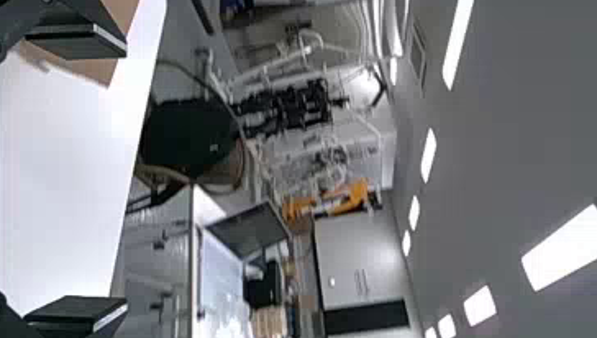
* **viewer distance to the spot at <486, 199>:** 3.90 meters
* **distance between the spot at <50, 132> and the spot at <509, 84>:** 3.41 meters
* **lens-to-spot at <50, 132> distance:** 0.45 meters
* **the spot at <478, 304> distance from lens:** 4.61 meters
